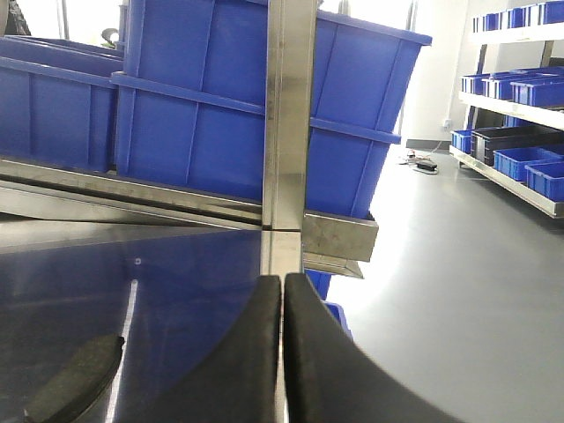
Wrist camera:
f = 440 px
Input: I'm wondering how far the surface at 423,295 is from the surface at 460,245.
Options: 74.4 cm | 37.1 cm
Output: 74.4 cm
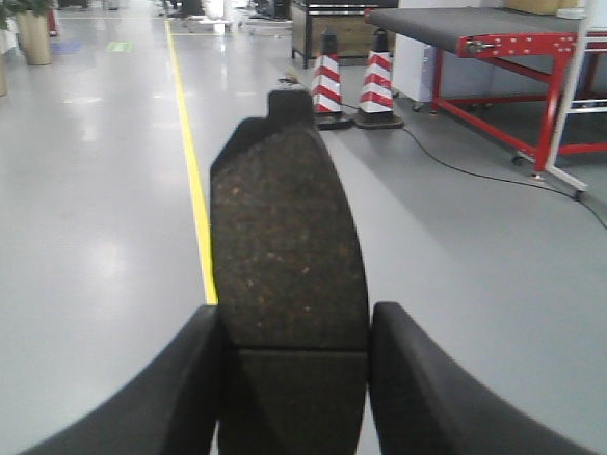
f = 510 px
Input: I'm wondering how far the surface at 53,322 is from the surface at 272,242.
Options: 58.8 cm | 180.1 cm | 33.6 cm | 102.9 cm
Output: 180.1 cm
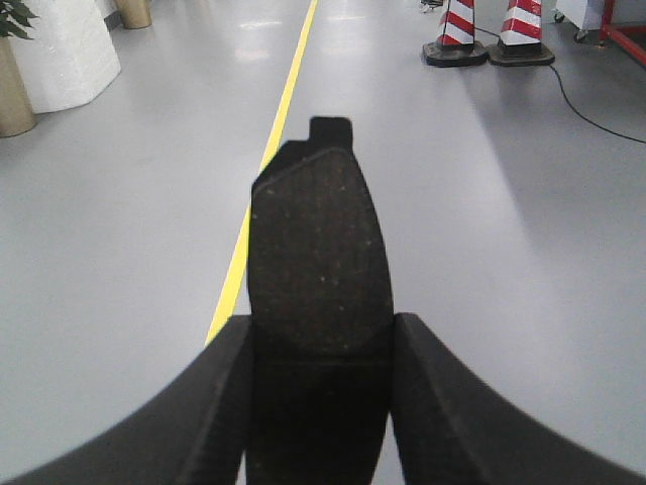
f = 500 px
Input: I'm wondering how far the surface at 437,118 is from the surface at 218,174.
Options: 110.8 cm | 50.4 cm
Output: 110.8 cm
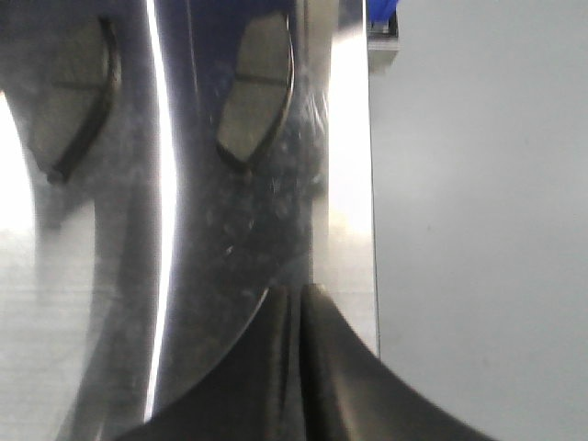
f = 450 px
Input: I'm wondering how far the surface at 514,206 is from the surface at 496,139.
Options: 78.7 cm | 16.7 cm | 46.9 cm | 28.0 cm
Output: 16.7 cm
